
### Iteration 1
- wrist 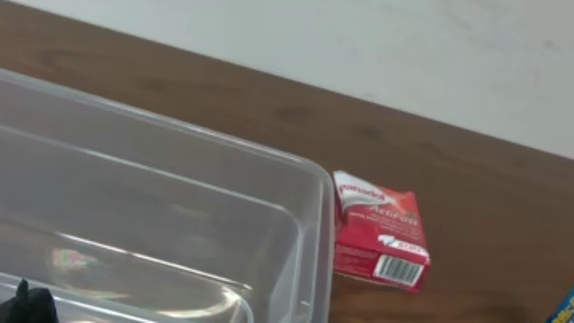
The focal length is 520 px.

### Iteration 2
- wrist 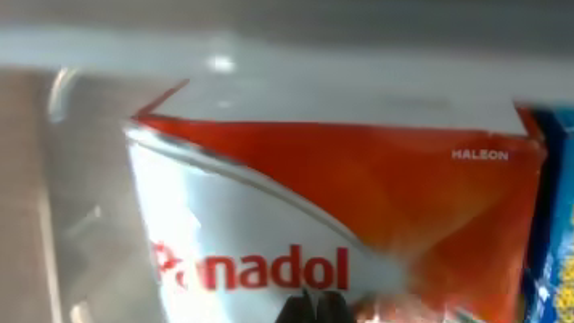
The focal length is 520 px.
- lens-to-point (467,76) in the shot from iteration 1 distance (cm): 59.5
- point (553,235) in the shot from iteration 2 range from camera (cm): 8.9
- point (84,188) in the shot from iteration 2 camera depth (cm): 14.1
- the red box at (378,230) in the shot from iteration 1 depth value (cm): 36.1
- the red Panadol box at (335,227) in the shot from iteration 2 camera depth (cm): 9.0
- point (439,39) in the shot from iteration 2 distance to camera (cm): 11.2
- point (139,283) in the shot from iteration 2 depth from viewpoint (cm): 14.8
